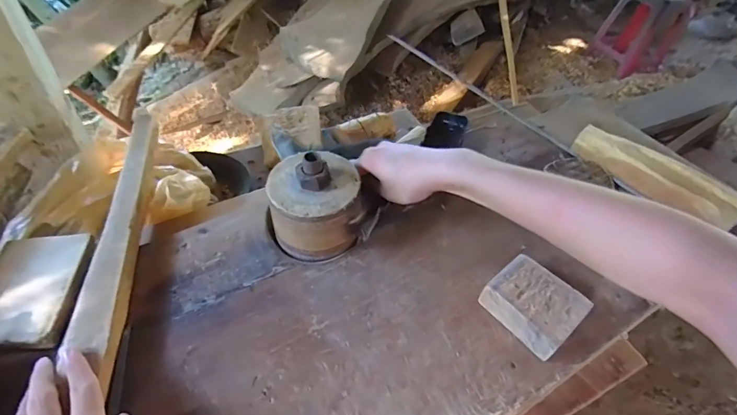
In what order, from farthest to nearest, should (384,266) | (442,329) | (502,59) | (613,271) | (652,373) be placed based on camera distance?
(502,59), (652,373), (384,266), (442,329), (613,271)

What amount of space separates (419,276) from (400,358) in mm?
94

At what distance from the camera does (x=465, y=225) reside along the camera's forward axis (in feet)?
1.607

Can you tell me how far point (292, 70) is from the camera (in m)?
1.648

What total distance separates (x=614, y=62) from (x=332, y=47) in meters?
1.697

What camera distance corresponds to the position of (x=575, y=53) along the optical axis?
247.2 cm

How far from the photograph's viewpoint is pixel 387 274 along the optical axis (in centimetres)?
43.9

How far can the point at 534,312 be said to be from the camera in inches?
14.88

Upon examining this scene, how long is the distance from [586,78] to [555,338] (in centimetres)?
231.9

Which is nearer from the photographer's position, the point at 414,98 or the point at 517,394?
the point at 517,394

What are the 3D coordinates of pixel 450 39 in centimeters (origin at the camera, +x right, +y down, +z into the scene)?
(48.4, -99.4, 234.8)

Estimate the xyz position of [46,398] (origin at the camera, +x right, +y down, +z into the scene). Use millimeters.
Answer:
(-246, 146, 303)

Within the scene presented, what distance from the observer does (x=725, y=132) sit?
1.692 metres

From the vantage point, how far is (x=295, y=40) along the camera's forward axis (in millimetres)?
1699

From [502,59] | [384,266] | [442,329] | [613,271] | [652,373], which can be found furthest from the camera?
[502,59]

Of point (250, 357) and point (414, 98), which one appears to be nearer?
point (250, 357)

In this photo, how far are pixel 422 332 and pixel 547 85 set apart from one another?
6.681ft

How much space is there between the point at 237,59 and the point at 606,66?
208.2 centimetres

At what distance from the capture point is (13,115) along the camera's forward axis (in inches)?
20.14

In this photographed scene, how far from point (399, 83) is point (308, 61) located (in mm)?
617

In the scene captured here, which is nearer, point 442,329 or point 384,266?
point 442,329

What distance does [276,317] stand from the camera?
396 mm

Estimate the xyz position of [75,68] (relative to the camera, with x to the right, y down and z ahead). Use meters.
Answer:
(-1.295, -0.616, 1.754)
